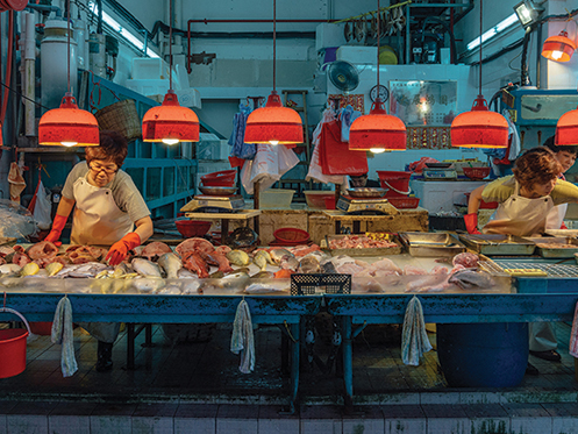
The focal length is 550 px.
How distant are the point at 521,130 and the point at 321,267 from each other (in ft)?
20.9

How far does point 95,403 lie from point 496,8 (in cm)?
1254

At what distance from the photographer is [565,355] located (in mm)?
4743

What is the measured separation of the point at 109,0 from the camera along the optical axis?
421 inches

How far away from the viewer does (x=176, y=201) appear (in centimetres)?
1148

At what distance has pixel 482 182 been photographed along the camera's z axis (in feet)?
30.5

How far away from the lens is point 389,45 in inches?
580

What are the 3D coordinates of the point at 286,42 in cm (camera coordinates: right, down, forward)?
(-6, -503, 1602)

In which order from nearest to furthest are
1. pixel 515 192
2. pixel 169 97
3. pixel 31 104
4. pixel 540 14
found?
pixel 169 97
pixel 515 192
pixel 31 104
pixel 540 14

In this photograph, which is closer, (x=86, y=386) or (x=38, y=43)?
(x=86, y=386)

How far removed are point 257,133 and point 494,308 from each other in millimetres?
2066

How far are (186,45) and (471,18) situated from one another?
309 inches

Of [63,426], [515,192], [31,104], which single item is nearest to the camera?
[63,426]

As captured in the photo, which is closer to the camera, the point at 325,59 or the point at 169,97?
the point at 169,97

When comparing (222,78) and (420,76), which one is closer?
(420,76)

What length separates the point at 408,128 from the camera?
1335 cm

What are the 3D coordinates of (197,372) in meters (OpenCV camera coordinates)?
(-0.74, 1.26, 4.54)

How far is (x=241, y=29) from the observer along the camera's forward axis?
52.2 feet

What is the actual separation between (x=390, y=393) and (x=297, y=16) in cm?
1393

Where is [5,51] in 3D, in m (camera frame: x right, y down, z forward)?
(-3.49, -2.04, 7.02)

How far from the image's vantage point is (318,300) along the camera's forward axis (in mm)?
3427

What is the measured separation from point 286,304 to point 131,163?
551 cm

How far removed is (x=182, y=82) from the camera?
547 inches
